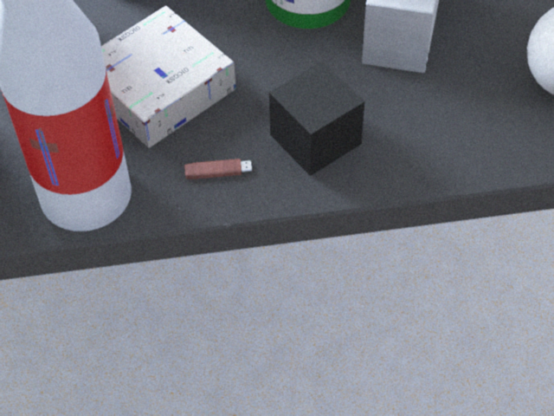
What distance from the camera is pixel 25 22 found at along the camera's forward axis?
55.8 cm

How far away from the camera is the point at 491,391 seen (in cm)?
149.2

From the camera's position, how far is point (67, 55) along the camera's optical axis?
1.886 feet

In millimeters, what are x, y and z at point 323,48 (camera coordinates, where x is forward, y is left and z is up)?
(781, -34, 115)

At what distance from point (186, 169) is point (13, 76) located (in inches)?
6.43

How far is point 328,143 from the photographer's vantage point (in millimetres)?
701

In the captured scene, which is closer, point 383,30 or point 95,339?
point 383,30

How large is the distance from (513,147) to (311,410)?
0.826m

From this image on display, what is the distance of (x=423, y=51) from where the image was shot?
0.748 m

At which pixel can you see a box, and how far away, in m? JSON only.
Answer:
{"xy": [164, 75], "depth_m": 0.730}

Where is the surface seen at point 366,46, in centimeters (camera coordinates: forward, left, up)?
(75.6, -6.3, 11.3)

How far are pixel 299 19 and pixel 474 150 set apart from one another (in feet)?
0.538

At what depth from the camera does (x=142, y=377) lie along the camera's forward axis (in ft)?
4.963

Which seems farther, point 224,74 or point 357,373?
point 357,373

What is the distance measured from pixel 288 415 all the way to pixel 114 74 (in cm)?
84.3

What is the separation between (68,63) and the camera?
578 mm

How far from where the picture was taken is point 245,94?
0.757 metres

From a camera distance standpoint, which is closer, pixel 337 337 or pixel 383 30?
pixel 383 30
